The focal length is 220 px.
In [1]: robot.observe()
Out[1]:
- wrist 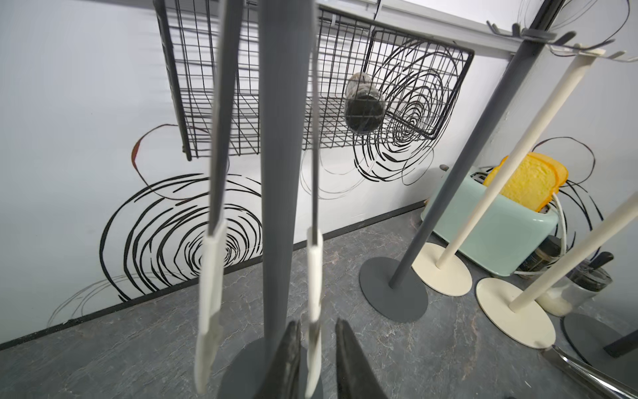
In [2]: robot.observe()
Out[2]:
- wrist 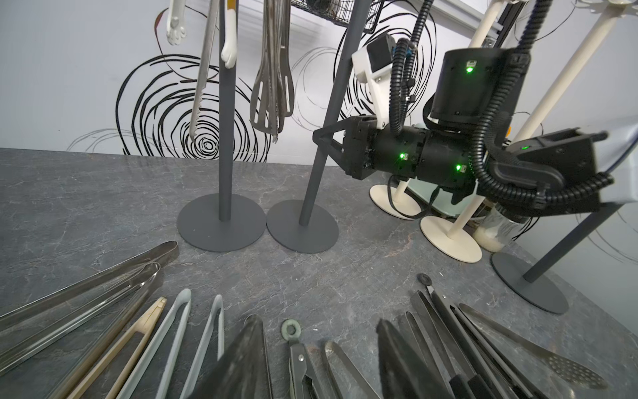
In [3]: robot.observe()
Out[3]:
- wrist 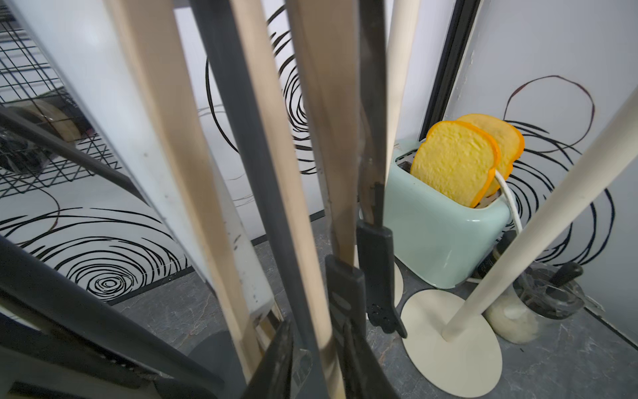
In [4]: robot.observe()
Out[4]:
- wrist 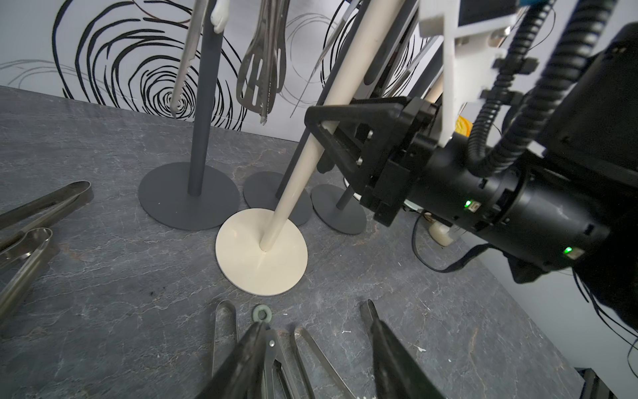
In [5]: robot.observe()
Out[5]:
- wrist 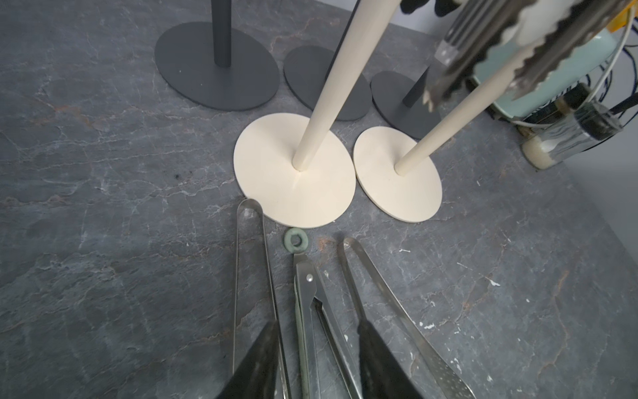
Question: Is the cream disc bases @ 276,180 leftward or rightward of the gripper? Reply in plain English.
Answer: Left, no doubt.

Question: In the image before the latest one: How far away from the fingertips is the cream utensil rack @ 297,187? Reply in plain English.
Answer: 16.3 centimetres, roughly.

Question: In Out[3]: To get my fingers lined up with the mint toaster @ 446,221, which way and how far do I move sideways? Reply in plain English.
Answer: Just about 18.1 centimetres to the right.

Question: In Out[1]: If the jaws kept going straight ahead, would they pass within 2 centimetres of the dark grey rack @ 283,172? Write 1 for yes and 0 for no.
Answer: 0

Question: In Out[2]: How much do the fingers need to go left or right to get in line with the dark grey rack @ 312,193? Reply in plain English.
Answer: 0.7 centimetres to the left or so.

